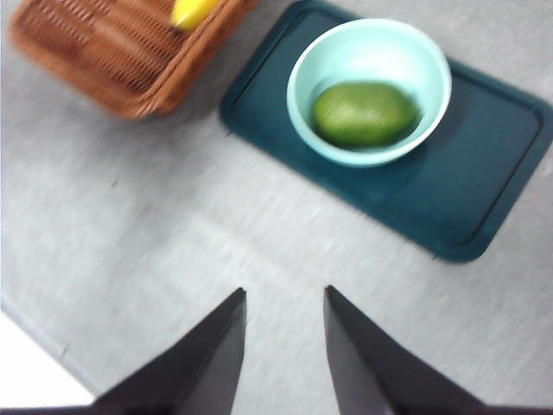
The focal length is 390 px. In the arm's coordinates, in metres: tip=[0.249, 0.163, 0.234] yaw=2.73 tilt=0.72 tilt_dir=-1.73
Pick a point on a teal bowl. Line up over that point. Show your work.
Teal bowl: pixel (431, 60)
Where the gripper would land: (336, 322)
Error right in the image ≈ 0.085 m
Error up in the image ≈ 0.191 m
Image right, in the arm's axes = (cos(yaw), sin(yaw)) = (cos(2.73), sin(2.73)) = (-0.916, 0.400)
Image up, in the arm's axes = (-sin(yaw), cos(yaw)) = (-0.400, -0.916)
Move = error right × image right + error up × image up = 0.085 × (-0.916, 0.400) + 0.191 × (-0.400, -0.916) = (-0.154, -0.141) m
Goal = tip + move = (0.249, 0.163) + (-0.154, -0.141) = (0.095, 0.022) m
Distance to move = √((-0.154)² + (-0.141)²) = 0.209 m
Lined up to begin with (within 0.02 m)? 0.209 ≥ 0.02, so no
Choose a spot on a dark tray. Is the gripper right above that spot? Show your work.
Dark tray: pixel (502, 163)
Where the gripper would land: (336, 322)
Error right in the image ≈ 0.141 m
Error up in the image ≈ 0.126 m
Image right, in the arm's axes = (cos(yaw), sin(yaw)) = (cos(2.73), sin(2.73)) = (-0.916, 0.400)
Image up, in the arm's axes = (-sin(yaw), cos(yaw)) = (-0.400, -0.916)
Move = error right × image right + error up × image up = 0.141 × (-0.916, 0.400) + 0.126 × (-0.400, -0.916) = (-0.180, -0.059) m
Goal = tip + move = (0.249, 0.163) + (-0.180, -0.059) = (0.069, 0.104) m
Distance to move = √((-0.180)² + (-0.059)²) = 0.189 m
Lined up (within 0.02 m)? 0.189 ≥ 0.02, so no
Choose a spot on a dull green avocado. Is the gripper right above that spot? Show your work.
Dull green avocado: pixel (363, 113)
Where the gripper would land: (336, 322)
Error right in the image ≈ 0.031 m
Error up in the image ≈ 0.153 m
Image right, in the arm's axes = (cos(yaw), sin(yaw)) = (cos(2.73), sin(2.73)) = (-0.916, 0.400)
Image up, in the arm's axes = (-sin(yaw), cos(yaw)) = (-0.400, -0.916)
Move = error right × image right + error up × image up = 0.031 × (-0.916, 0.400) + 0.153 × (-0.400, -0.916) = (-0.090, -0.128) m
Goal = tip + move = (0.249, 0.163) + (-0.090, -0.128) = (0.159, 0.035) m
Distance to move = √((-0.090)² + (-0.128)²) = 0.156 m
Lined up (within 0.02 m)? 0.156 ≥ 0.02, so no
